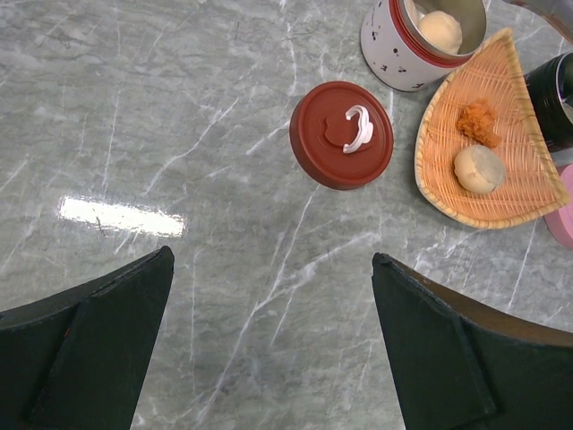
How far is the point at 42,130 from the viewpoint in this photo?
29.0 centimetres

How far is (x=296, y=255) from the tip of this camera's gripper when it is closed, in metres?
0.201

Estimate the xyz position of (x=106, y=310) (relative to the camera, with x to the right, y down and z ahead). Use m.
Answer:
(-0.049, 0.026, 0.096)

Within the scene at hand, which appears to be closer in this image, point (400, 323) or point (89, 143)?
point (400, 323)

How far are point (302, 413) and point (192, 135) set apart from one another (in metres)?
0.282

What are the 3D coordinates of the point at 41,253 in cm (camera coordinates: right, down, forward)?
(-19.5, 2.9, 27.8)

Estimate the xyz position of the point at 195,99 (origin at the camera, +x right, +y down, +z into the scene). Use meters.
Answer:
(-0.086, -0.113, 0.336)

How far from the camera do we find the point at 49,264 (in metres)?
0.278

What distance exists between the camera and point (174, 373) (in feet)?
0.977

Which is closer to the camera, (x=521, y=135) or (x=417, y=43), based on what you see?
(x=417, y=43)

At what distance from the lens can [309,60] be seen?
384 millimetres

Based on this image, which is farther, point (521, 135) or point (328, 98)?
point (521, 135)

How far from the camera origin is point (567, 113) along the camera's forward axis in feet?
1.352

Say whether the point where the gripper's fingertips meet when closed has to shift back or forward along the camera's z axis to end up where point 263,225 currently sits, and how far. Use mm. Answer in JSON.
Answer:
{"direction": "forward", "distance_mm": 192}

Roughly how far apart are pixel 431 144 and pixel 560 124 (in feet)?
0.561

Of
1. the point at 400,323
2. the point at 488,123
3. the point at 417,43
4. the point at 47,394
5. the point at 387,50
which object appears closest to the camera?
the point at 47,394

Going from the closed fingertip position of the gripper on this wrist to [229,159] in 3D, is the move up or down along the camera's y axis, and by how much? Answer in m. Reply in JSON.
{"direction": "up", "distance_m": 0.073}

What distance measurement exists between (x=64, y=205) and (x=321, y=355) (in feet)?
0.881

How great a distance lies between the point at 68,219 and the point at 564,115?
542mm

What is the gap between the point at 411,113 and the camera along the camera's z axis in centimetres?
42.0

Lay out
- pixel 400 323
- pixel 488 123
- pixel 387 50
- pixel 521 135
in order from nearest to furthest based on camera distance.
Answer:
1. pixel 400 323
2. pixel 387 50
3. pixel 488 123
4. pixel 521 135

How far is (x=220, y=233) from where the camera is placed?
1.072 feet

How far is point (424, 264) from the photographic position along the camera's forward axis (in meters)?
0.397

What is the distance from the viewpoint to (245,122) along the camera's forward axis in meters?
0.350

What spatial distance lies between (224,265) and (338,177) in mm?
143

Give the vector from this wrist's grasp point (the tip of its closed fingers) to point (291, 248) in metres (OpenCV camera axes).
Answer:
(0.012, 0.013, 0.198)

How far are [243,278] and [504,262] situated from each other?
33.4cm
